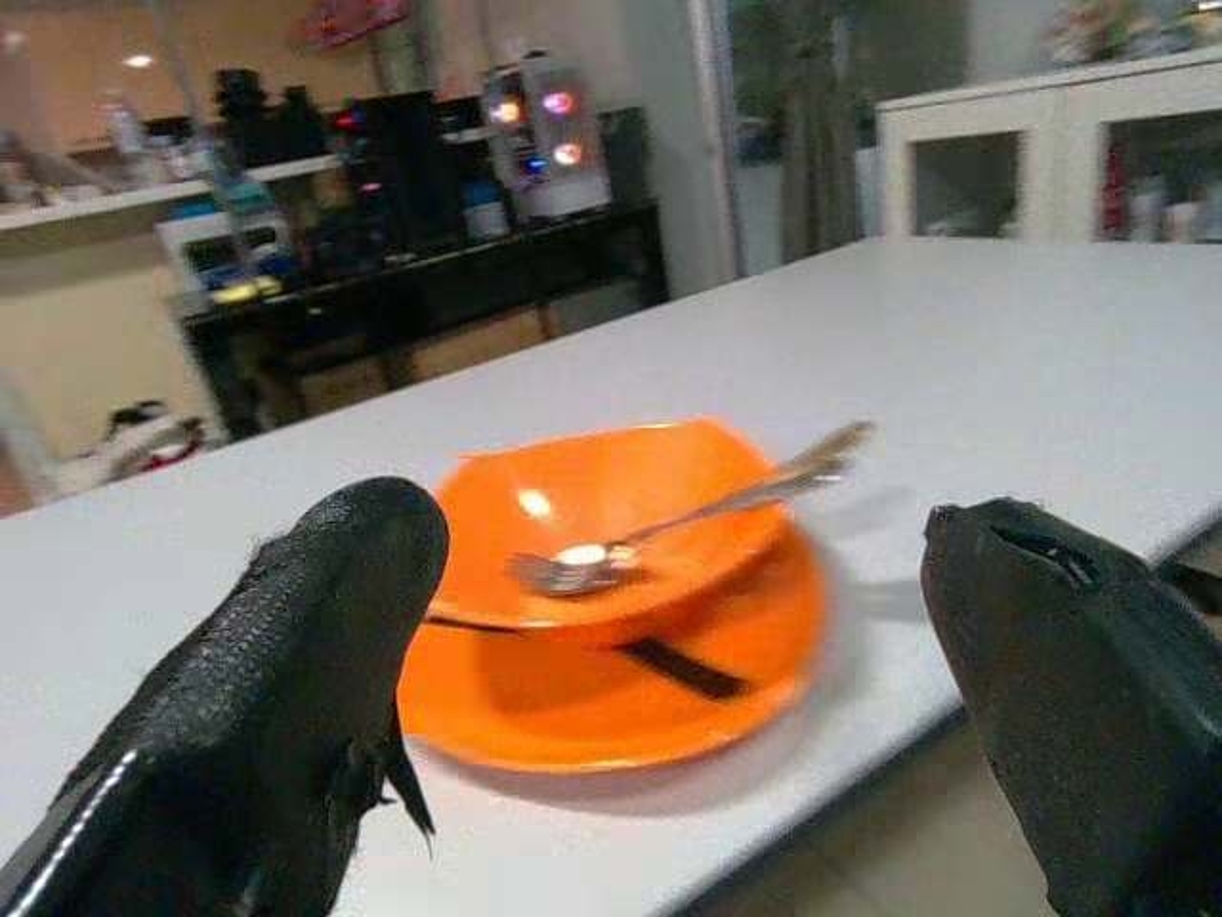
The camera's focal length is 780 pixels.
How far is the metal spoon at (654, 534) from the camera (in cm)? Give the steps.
Real size ≈ 16.6 cm
Endpoints: (525, 585), (846, 460)
Apparent size = √((846 − 525)² + (585 − 460)²) = 344 px
Depth = focal length × real size / apparent size = 780 × 16.6 / 344 = 37.6 cm
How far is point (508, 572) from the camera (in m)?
0.394
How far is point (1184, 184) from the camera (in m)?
1.100
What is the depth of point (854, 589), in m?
0.371
